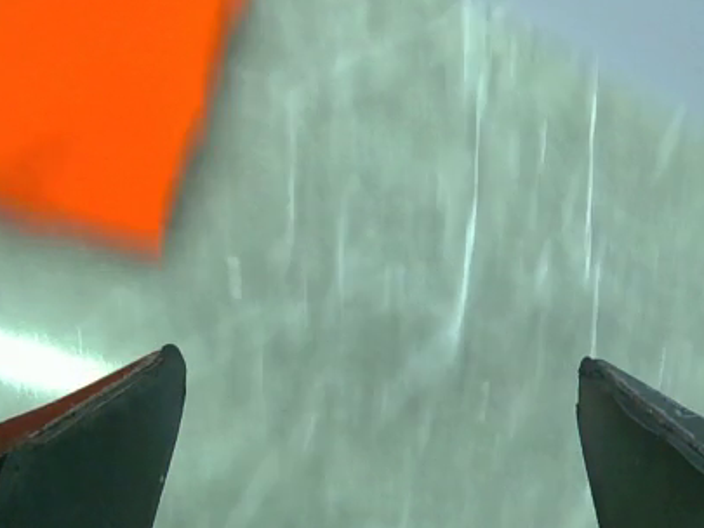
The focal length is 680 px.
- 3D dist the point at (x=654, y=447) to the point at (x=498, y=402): 348 mm
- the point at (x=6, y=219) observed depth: 371 mm
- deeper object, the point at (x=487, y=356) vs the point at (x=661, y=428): The point at (x=487, y=356)
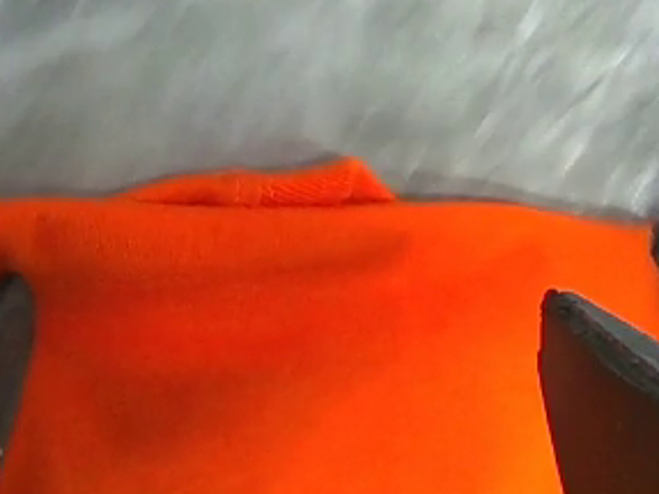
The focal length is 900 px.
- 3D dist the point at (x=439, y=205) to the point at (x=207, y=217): 61 mm
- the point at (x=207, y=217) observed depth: 163 mm
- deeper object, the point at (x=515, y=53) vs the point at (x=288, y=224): The point at (x=515, y=53)
